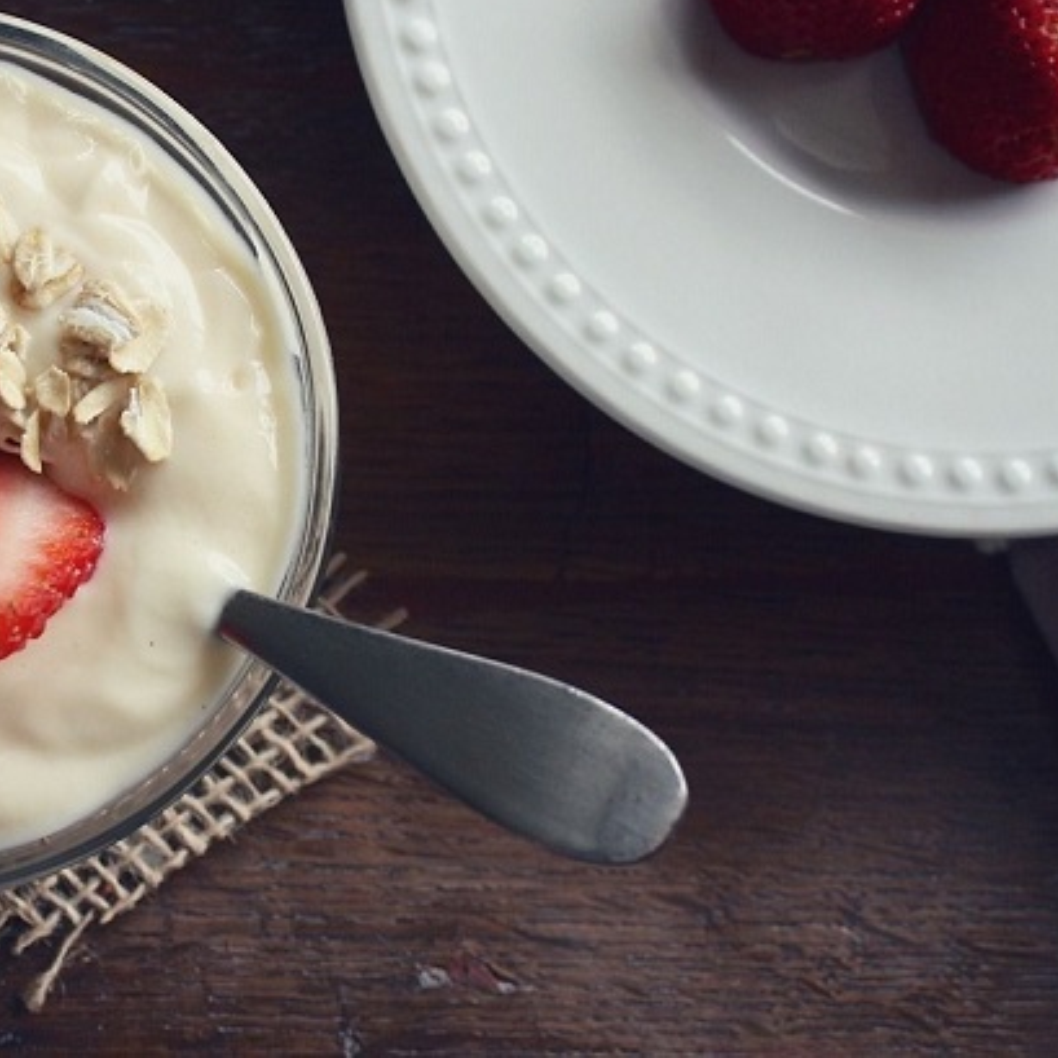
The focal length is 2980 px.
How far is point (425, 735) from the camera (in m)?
0.37
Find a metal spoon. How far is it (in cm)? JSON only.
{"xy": [482, 728], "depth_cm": 36.7}
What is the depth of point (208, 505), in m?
0.40
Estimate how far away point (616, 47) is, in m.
0.44
